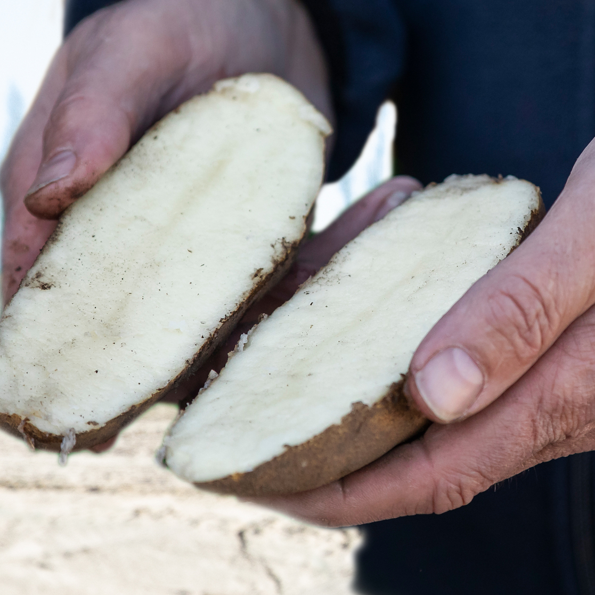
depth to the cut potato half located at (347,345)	37.2 cm.
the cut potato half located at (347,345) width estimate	5.9 cm.
